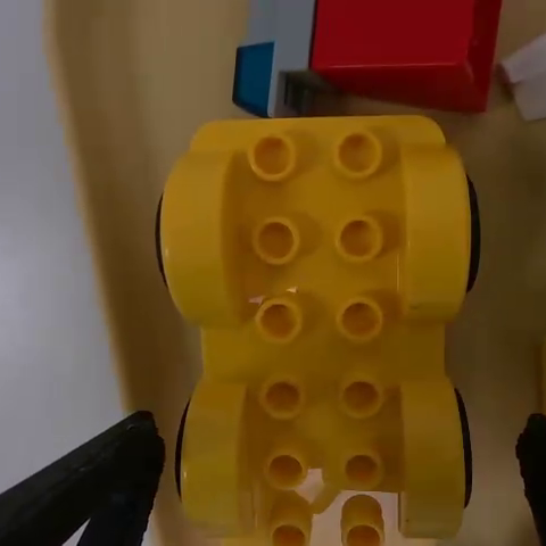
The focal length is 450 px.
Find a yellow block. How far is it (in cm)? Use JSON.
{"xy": [315, 236], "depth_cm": 8.5}
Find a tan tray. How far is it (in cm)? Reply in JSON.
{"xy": [142, 67], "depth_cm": 10.7}
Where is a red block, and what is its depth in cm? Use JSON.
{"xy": [411, 51], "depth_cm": 7.7}
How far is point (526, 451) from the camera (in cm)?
9.2
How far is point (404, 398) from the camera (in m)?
0.085
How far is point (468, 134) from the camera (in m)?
0.107
